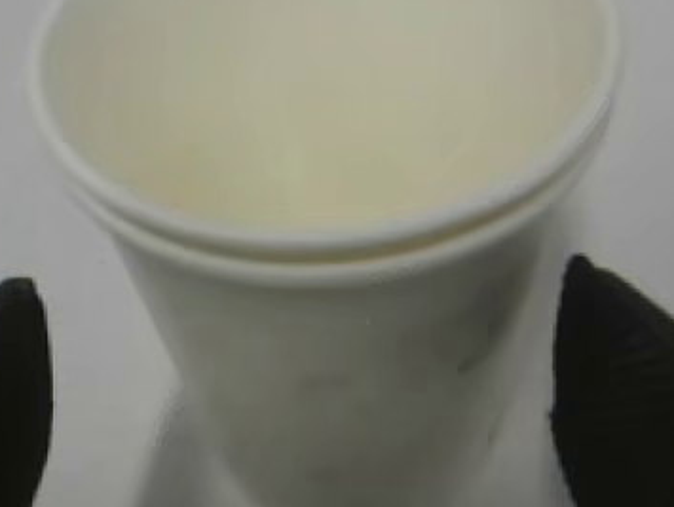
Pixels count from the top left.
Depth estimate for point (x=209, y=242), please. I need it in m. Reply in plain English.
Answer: Looks like 0.097 m.
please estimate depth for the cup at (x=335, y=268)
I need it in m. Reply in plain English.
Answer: The depth is 0.098 m.
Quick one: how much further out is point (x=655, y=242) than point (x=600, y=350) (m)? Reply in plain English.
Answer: I'd say 0.096 m.
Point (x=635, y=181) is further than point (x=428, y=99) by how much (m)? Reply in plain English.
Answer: It's 0.067 m deeper.
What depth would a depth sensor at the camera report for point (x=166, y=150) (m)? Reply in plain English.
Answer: Maybe 0.136 m.
